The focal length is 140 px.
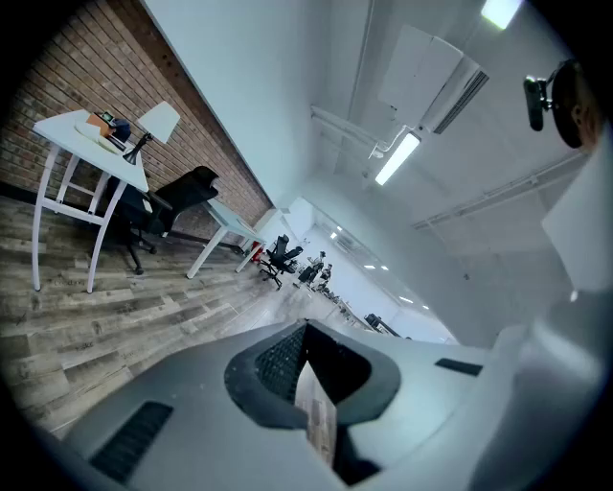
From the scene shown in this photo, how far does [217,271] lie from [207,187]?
1254 millimetres

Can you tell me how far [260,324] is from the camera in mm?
1648

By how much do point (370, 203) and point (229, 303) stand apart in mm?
3767

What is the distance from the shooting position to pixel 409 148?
4.683ft

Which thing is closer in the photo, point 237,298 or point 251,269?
point 237,298

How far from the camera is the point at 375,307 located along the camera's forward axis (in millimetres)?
6368

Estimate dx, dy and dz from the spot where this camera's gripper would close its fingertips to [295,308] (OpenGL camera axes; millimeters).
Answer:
(-245, -1314, -2970)

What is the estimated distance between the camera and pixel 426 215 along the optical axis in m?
2.733

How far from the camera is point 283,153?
223.7 centimetres

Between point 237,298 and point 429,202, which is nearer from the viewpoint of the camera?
point 237,298

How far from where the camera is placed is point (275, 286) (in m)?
3.400

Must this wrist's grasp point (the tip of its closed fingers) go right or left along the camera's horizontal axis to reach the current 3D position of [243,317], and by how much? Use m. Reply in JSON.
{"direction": "left", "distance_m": 0.741}

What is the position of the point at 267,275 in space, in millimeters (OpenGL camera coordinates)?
(-986, -735, -3607)

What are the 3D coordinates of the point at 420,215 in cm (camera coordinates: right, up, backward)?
(274.1, 76.2, -288.4)

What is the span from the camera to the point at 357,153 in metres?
2.533

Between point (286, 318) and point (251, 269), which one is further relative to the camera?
point (251, 269)

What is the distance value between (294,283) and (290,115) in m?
4.693

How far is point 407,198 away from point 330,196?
1869 millimetres

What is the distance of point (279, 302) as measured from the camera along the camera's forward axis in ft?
8.933

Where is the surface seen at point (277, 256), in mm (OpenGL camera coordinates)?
(-694, -227, -3432)

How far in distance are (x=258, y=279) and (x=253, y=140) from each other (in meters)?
2.499

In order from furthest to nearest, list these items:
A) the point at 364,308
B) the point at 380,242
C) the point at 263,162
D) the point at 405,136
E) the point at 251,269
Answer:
the point at 364,308 → the point at 380,242 → the point at 251,269 → the point at 263,162 → the point at 405,136

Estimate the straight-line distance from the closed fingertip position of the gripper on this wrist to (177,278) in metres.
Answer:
1.693

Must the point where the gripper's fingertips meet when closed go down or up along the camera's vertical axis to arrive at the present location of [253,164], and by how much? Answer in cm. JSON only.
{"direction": "up", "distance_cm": 126.7}

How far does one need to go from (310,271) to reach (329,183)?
303.3 cm

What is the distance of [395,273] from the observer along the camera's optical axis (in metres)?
3.387

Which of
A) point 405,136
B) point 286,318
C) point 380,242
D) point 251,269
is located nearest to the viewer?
point 405,136
